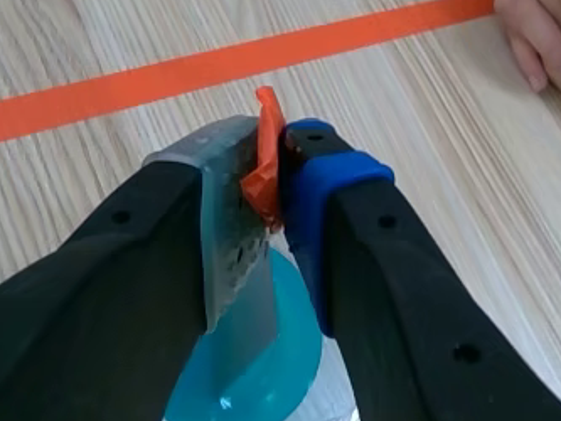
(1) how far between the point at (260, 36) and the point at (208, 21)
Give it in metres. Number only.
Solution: 0.029
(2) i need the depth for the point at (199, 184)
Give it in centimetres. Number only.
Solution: 10.4
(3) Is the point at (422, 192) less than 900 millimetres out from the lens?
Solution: yep
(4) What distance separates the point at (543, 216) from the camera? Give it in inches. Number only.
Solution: 14.3
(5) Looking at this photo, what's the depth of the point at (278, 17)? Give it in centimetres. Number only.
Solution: 36.0
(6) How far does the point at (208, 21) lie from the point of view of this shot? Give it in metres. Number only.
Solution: 0.346
